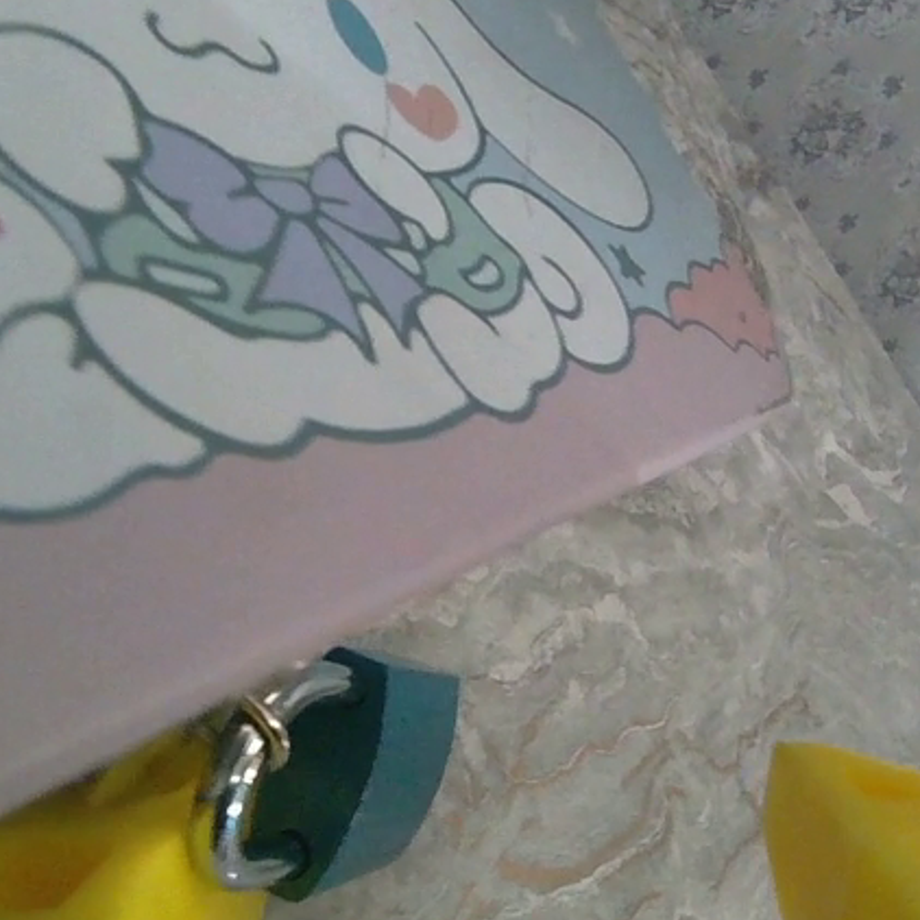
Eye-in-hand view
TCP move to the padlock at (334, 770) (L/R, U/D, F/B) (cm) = left by 1.9, up by 0.6 and back by 0.3
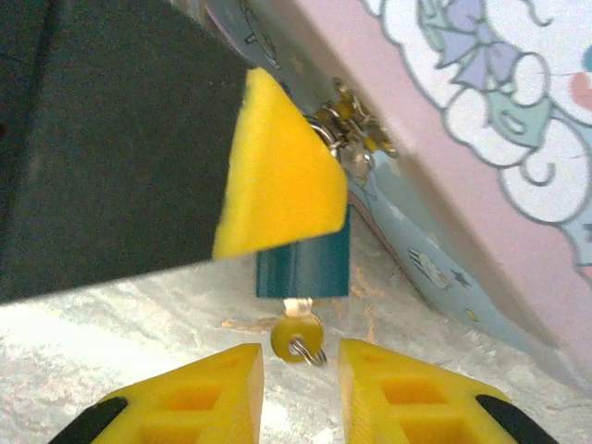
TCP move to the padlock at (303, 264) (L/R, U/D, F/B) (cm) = right by 0.1, up by 2.6 and forward by 0.5
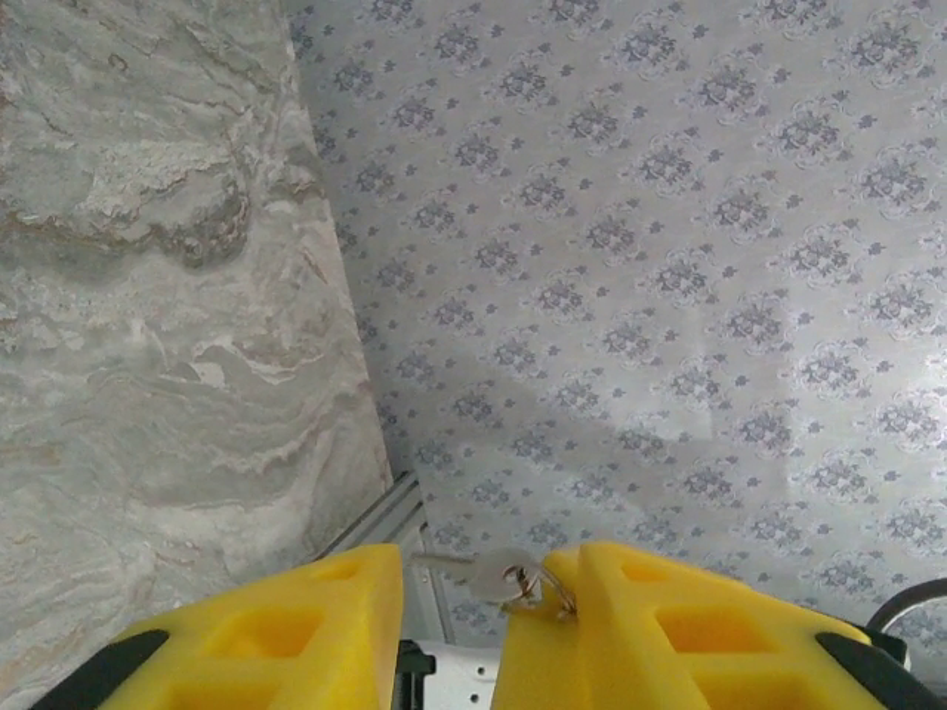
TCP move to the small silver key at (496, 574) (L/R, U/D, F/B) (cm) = right by 0.1, down by 1.2 and forward by 1.1
